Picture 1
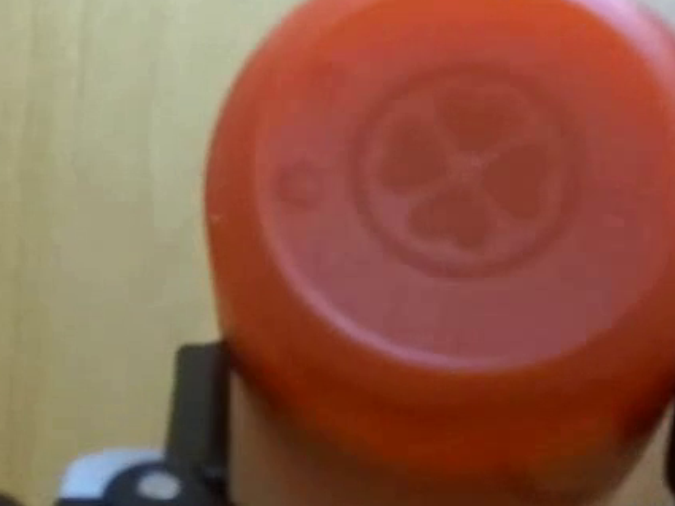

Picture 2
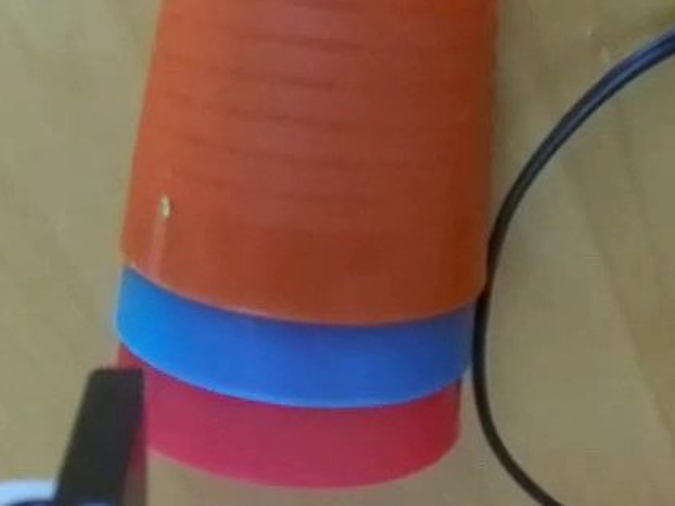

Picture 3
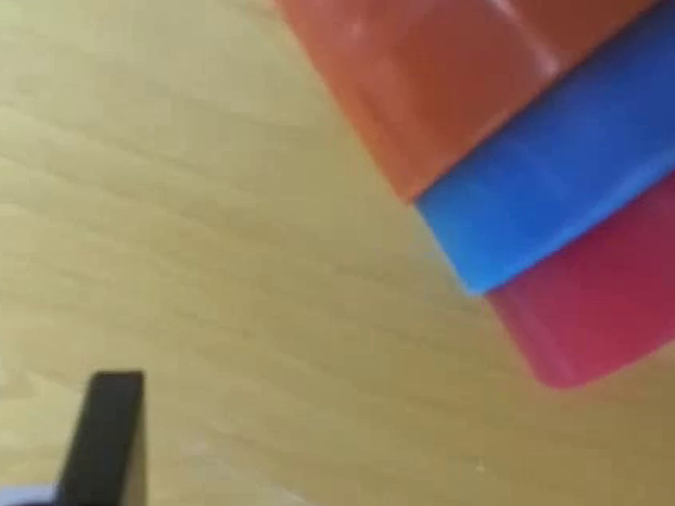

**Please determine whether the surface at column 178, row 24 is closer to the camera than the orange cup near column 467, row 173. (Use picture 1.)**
no

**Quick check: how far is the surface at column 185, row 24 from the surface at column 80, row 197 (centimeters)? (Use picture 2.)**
roughly 8.8 cm

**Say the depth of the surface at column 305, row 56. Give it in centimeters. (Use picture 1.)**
roughly 14.9 cm

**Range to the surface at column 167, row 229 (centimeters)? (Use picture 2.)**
roughly 21.3 cm

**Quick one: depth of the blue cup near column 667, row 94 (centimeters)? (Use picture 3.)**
roughly 13.7 cm

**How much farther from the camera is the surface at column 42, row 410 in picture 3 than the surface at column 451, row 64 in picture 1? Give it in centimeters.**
16.1 cm

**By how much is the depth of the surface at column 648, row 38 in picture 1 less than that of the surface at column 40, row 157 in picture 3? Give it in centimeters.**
12.3 cm

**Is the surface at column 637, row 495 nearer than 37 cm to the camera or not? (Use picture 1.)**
yes

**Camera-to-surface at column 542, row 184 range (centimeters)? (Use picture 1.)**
roughly 14.0 cm

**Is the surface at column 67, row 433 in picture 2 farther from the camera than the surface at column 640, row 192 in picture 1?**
yes

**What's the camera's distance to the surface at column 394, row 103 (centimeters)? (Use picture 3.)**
roughly 15.7 cm

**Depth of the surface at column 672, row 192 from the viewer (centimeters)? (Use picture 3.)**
roughly 13.9 cm

